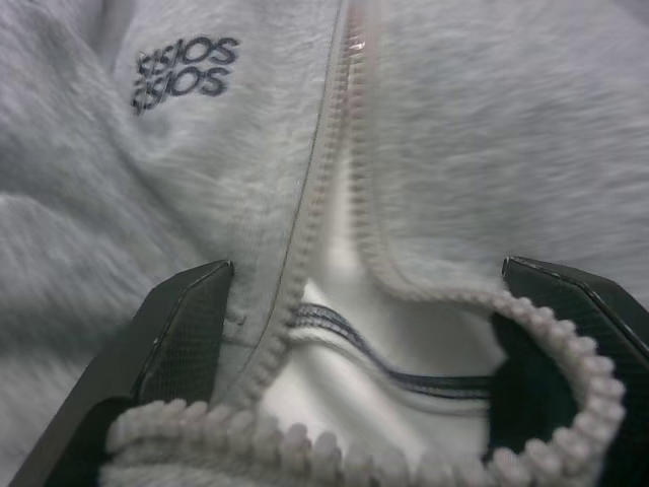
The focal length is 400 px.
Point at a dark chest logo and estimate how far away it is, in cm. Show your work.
Position in the image: (190, 66)
Edge pixels: (134, 83), (235, 59)
Size in the image = √((235 − 134)² + (83 − 59)²) = 104 px
True size ≈ 3.0 cm
Distance from the camera = focal length × true size / size in the image = 400 × 3.0 / 104 = 11.5 cm
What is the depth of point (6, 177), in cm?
8.2
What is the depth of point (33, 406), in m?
0.07
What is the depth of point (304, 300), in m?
0.10
